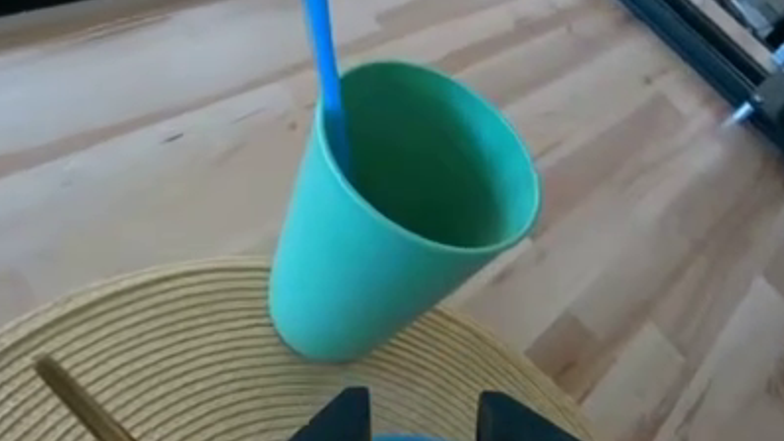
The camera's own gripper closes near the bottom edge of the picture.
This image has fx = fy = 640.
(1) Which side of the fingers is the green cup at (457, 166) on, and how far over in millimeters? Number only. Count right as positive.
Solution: 24
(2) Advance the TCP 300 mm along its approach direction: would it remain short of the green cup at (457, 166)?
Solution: No
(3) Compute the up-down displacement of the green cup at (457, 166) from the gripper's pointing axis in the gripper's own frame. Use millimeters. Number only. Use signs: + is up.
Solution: 22
